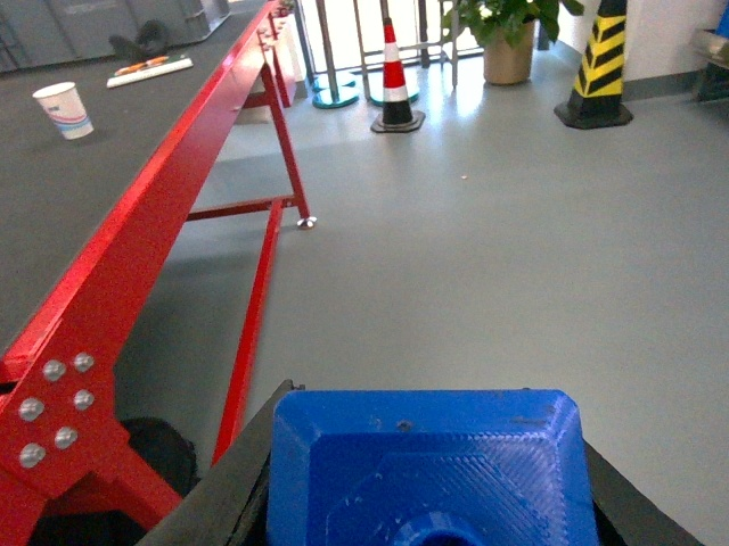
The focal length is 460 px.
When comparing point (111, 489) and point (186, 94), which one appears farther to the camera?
point (186, 94)

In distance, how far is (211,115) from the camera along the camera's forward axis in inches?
38.97

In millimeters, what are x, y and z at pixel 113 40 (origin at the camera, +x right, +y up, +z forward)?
(-706, 664, 1232)

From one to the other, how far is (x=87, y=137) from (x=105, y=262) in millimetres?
480

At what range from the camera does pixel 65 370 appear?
0.461 metres

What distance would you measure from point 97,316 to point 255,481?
548mm

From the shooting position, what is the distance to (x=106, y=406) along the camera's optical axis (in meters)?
0.509

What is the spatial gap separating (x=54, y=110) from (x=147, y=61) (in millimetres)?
491

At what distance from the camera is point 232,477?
0.229 ft

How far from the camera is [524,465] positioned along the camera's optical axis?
62 millimetres

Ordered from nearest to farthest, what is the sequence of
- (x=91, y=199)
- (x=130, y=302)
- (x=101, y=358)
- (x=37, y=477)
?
(x=37, y=477) < (x=101, y=358) < (x=130, y=302) < (x=91, y=199)

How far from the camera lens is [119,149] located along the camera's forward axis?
825mm

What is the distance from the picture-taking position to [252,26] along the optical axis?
1.510 metres

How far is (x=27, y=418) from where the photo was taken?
40.8 cm

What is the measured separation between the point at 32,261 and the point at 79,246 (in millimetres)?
54

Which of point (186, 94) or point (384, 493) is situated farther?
point (186, 94)

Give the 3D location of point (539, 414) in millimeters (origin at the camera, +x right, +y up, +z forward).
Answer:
(24, -19, 66)

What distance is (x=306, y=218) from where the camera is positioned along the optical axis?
2056 mm

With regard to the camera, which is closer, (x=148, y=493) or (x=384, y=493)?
(x=384, y=493)

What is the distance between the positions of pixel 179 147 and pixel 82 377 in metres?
0.484

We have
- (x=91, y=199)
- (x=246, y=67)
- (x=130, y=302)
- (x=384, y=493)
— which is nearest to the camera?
(x=384, y=493)

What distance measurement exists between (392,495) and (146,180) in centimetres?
76.6

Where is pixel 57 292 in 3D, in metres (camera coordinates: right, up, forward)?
(-0.349, -0.009, 0.503)
